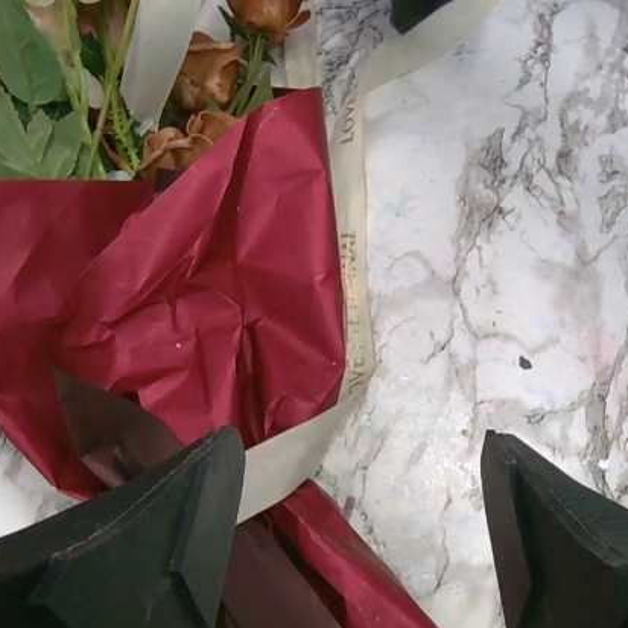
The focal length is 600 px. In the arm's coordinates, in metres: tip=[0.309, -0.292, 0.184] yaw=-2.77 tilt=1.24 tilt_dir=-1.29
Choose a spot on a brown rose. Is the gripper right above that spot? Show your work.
Brown rose: at (272, 26)
Where the gripper would land: (307, 507)
Error right in the image ≈ -0.032 m
Error up in the image ≈ 0.267 m
Image right, in the arm's axes = (cos(yaw), sin(yaw)) = (cos(-2.77), sin(-2.77)) = (-0.932, -0.363)
Image up, in the arm's axes = (-sin(yaw), cos(yaw)) = (0.363, -0.932)
Move = error right × image right + error up × image up = -0.032 × (-0.932, -0.363) + 0.267 × (0.363, -0.932) = (0.127, -0.237) m
New position = tip + move = (0.309, -0.292) + (0.127, -0.237) = (0.436, -0.529) m
Distance to move = √(0.127² + (-0.237)²) = 0.269 m
Lined up (within 0.02 m)? 0.269 ≥ 0.02, so no
